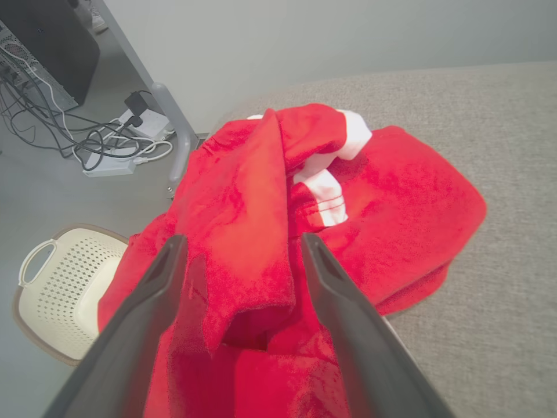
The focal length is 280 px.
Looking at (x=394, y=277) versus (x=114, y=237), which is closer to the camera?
(x=394, y=277)

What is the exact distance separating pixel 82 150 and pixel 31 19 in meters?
0.583

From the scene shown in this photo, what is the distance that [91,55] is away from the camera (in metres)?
1.368

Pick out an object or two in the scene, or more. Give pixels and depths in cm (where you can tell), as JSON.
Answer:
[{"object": "garment", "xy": [389, 191], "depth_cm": 18.0}, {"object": "power strip", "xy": [110, 162], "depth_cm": 90.4}, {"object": "grey desk leg", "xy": [183, 152]}, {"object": "cream perforated basket", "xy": [63, 284], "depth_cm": 61.6}]

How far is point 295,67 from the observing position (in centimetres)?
57.4

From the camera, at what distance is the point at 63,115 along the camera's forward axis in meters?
1.136

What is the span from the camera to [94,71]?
1.357m

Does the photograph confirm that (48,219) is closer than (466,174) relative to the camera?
No

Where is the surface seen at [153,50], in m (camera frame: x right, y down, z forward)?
(-0.259, -0.331, 0.577)

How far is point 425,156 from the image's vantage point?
19.0 centimetres

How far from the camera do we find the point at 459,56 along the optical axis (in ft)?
1.673

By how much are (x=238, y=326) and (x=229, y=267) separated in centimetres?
3.0

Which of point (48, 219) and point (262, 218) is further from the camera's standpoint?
point (48, 219)

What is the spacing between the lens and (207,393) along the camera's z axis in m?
0.096

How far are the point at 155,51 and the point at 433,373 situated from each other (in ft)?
2.257

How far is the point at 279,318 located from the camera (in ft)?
0.416

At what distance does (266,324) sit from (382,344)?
69 millimetres

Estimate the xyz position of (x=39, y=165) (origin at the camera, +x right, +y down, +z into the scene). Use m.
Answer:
(-0.958, -0.177, 1.047)
